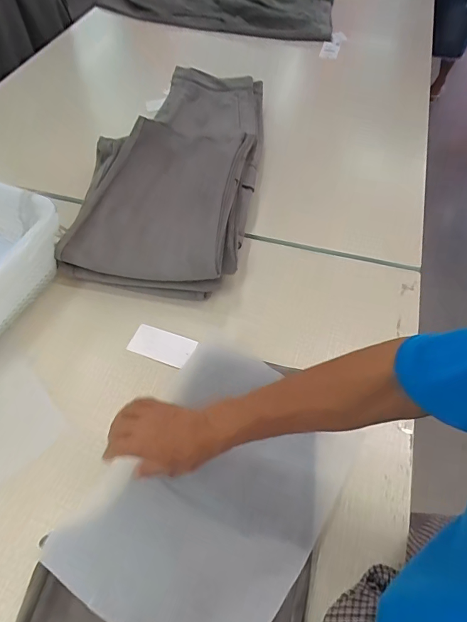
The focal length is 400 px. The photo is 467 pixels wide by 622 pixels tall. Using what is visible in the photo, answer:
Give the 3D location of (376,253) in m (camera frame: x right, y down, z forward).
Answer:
(0.822, -0.331, 2.291)

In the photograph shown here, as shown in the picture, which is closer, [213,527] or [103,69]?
[213,527]

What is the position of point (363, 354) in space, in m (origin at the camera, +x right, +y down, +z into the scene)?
(0.125, 0.042, 0.381)

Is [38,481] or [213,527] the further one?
[38,481]

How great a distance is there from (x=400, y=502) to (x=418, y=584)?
212 mm

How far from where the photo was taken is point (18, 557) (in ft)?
1.62

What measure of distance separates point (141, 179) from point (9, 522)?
609 mm

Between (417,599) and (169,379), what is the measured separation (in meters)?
0.42

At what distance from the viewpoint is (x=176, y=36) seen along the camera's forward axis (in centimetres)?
128.0

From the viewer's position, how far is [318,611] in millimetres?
462

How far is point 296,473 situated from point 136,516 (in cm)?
20.7

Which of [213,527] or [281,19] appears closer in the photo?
[213,527]

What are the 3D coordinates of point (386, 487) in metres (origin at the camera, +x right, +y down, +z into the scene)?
(0.203, 0.235, 0.529)

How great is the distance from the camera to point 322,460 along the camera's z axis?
54.2 centimetres

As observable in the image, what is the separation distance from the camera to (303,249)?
75.7cm

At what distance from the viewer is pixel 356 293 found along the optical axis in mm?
785

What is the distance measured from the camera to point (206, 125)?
0.86m

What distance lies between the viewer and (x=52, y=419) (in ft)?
1.97

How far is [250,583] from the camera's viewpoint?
1.385 ft

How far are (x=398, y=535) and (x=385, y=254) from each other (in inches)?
77.40

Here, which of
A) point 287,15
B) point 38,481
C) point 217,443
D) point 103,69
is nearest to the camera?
point 217,443

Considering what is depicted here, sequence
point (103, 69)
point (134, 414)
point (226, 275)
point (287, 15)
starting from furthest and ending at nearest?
1. point (103, 69)
2. point (287, 15)
3. point (226, 275)
4. point (134, 414)

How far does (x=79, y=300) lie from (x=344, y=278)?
496 mm
